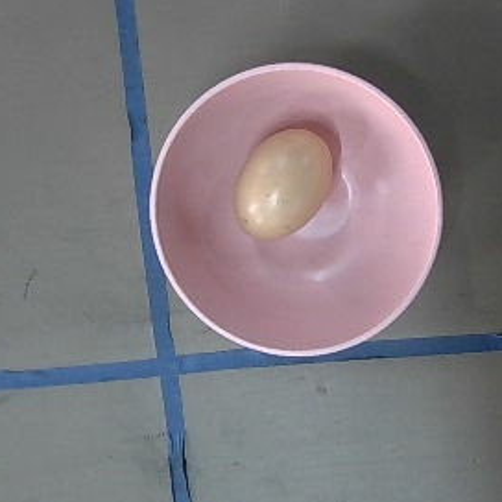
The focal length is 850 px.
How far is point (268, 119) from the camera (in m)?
0.418
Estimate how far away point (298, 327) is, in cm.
41.1
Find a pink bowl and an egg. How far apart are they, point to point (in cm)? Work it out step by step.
Pink bowl: at (316, 290), depth: about 43.3 cm
Egg: at (283, 187), depth: about 41.1 cm
Offset in the image plane: about 5.4 cm
Depth offset = 43.3 - 41.1 = 2.2 cm
Distance = sqrt(offset in the image plane^2 + depth offset^2) = sqrt(5.4^2 + 2.2^2) = 5.8 cm
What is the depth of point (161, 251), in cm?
39.4
